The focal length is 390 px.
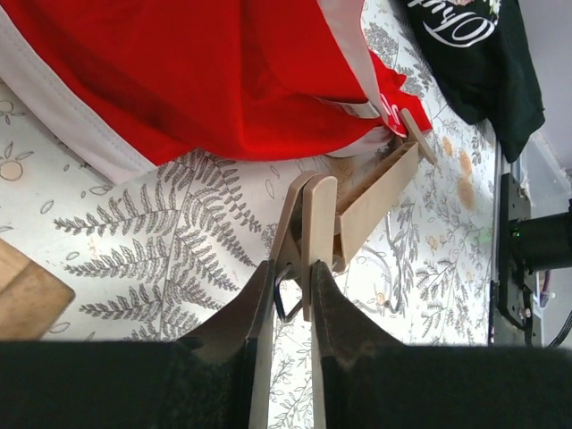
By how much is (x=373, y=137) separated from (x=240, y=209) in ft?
0.383

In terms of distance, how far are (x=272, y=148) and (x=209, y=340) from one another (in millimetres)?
134

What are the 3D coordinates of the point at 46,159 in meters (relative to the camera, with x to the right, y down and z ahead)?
(-0.103, -0.024, 0.168)

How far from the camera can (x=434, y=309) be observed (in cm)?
33.0

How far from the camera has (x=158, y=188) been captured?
0.197 meters

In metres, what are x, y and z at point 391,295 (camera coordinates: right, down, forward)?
(0.082, 0.063, 0.296)

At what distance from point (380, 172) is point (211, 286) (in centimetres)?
13.9

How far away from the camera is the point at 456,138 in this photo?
1.448 ft

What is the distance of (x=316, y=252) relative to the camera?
13.8cm

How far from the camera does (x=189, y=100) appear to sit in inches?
6.60

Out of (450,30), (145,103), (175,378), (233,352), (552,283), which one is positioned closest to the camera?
(175,378)

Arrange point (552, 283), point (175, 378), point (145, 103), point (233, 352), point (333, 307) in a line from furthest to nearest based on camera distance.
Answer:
point (552, 283), point (145, 103), point (333, 307), point (233, 352), point (175, 378)

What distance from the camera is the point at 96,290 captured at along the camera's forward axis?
167 millimetres

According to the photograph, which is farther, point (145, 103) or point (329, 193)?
point (145, 103)

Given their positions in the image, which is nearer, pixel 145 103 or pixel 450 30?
pixel 145 103

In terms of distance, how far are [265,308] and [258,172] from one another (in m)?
0.153

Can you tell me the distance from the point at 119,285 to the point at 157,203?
0.044 m

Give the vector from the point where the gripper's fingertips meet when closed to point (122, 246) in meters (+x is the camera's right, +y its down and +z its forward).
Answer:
(-0.078, -0.006, 0.030)

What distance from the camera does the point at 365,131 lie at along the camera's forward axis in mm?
250

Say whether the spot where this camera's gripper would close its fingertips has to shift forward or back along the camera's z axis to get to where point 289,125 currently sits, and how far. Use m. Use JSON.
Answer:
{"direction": "forward", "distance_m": 0.056}

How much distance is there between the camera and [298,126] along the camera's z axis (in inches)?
8.28

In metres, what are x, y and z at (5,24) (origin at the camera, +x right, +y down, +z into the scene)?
(-0.106, -0.072, 0.148)

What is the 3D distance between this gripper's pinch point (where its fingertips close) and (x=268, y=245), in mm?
84

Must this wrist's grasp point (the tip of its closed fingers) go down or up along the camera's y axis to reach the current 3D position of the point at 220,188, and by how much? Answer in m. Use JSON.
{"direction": "up", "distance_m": 0.036}

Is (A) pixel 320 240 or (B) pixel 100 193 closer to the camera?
(A) pixel 320 240

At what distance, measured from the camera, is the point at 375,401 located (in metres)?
0.034

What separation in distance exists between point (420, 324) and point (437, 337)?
0.027 meters
